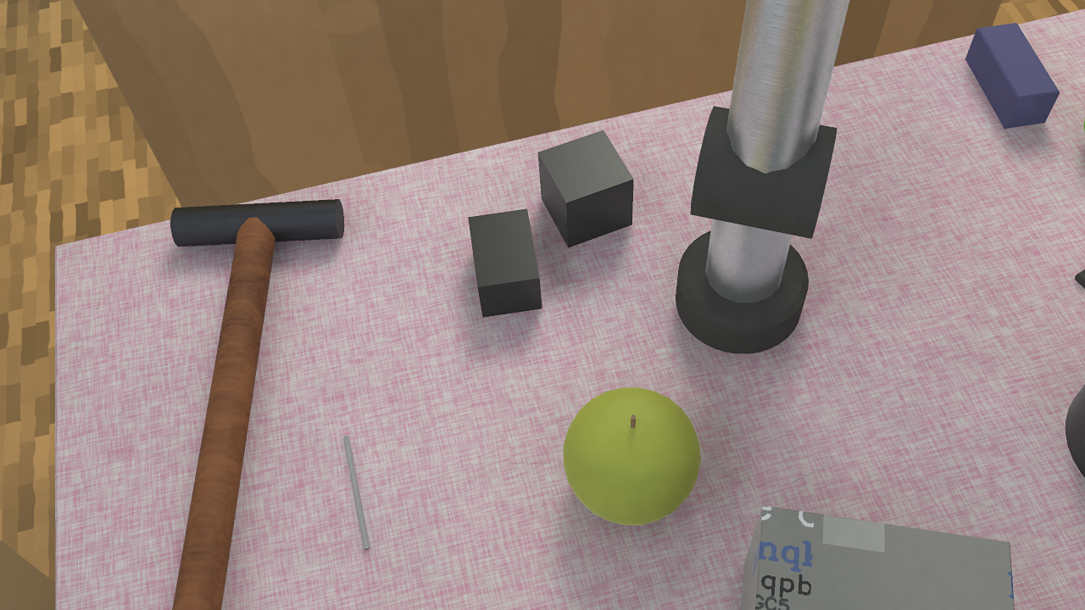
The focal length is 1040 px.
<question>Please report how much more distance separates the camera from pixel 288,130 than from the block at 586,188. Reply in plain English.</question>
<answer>Depth difference is 19.5 inches.</answer>
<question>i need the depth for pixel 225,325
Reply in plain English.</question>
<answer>Around 25.4 inches.</answer>
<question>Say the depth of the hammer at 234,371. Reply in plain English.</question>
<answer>Roughly 24.6 inches.</answer>
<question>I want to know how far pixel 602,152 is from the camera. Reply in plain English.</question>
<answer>I'd estimate 26.7 inches.</answer>
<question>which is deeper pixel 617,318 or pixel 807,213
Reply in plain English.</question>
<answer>Pixel 617,318, I'd say.</answer>
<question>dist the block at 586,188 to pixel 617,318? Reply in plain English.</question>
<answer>Roughly 3.3 inches.</answer>
